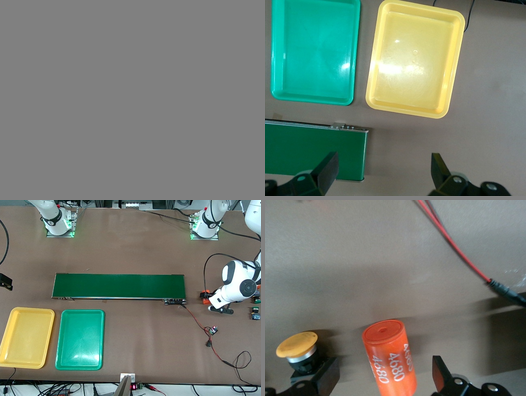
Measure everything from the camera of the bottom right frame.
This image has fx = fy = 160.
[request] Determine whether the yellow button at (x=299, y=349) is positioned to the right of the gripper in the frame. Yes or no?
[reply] no
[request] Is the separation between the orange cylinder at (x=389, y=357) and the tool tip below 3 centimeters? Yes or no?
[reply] yes
